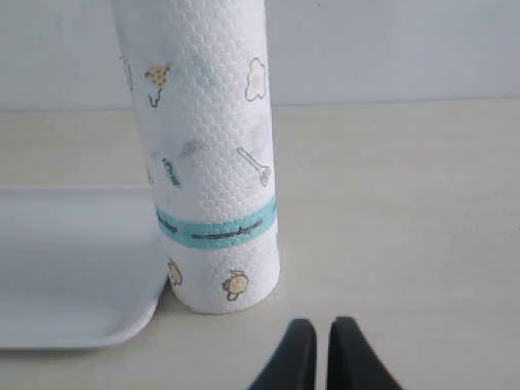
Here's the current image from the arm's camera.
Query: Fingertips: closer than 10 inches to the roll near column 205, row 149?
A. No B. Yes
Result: B
